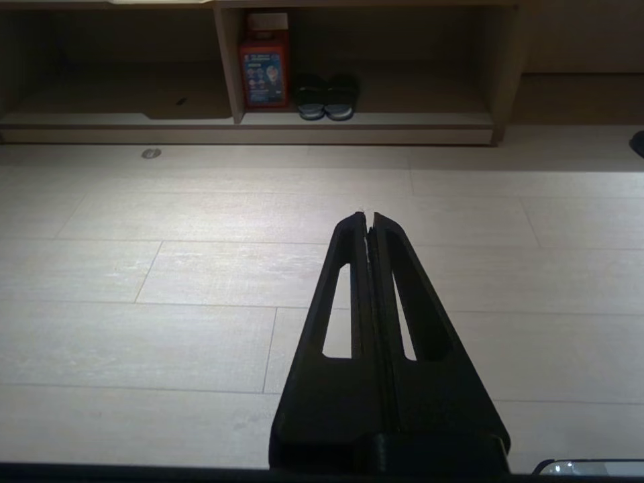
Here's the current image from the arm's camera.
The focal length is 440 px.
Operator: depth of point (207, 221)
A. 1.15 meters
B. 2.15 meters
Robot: A. 1.15 meters
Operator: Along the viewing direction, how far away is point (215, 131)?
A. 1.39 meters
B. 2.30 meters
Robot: A. 1.39 meters
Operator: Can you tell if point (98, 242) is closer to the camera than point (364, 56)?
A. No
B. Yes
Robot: B. Yes
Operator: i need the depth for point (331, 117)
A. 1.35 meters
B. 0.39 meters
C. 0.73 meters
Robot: A. 1.35 meters
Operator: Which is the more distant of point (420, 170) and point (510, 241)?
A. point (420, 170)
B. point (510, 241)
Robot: A. point (420, 170)
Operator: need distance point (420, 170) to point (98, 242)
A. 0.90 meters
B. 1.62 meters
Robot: A. 0.90 meters
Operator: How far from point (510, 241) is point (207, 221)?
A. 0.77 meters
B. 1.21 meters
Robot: A. 0.77 meters
